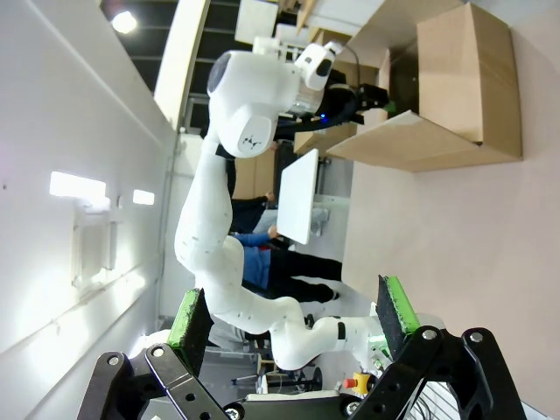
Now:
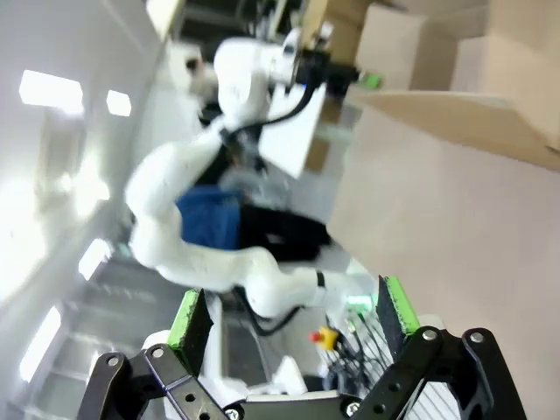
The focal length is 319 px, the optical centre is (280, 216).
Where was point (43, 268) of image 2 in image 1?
[87, 354]
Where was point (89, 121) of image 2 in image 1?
[117, 213]
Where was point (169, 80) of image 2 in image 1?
[187, 169]
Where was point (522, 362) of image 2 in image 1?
[516, 337]
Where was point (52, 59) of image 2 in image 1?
[74, 157]
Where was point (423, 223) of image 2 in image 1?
[414, 245]
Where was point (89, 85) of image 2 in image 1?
[113, 181]
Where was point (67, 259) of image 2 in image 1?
[110, 346]
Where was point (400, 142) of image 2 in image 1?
[385, 181]
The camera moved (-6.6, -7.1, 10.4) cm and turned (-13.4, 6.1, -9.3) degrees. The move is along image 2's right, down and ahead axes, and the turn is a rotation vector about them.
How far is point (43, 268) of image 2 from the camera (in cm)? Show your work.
Match in image 1: (87, 354)
Lens distortion: too large to triangulate
Estimated depth ≈ 226.9 cm
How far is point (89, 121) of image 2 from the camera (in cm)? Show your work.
Match in image 1: (117, 213)
Lens distortion: too large to triangulate
Estimated depth ≈ 275.0 cm
